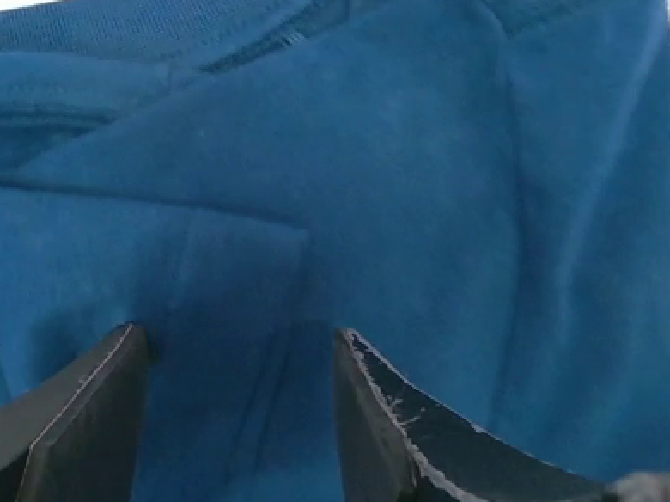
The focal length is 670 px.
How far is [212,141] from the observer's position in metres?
0.15

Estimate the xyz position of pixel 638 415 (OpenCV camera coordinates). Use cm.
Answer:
(7.0, 3.8, 16.2)

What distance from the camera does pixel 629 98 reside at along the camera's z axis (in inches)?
5.45

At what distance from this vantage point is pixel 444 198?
155 mm

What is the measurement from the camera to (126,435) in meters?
0.12

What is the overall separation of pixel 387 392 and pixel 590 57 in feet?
0.26

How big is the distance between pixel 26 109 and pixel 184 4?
0.139 ft

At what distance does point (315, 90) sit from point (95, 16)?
5.3 cm

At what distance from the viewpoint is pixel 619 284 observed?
0.15m

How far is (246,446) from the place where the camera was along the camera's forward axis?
0.530ft

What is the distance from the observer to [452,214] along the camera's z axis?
15.6 cm

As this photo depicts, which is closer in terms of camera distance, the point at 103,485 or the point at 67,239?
the point at 103,485

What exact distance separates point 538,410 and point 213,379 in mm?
76

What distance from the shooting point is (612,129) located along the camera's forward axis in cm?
13.9

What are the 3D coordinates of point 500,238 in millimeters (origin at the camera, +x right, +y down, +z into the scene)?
(37, -3, 154)

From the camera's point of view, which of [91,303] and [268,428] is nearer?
[91,303]

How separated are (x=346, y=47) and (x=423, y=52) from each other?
0.02 meters

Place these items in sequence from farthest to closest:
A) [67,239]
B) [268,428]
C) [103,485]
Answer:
[268,428]
[67,239]
[103,485]

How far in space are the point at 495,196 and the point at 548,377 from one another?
0.141ft

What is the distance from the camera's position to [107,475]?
109 mm

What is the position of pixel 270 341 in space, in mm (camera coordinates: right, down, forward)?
(-15, 21, 155)

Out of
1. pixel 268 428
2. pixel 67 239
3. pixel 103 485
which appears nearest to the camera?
pixel 103 485
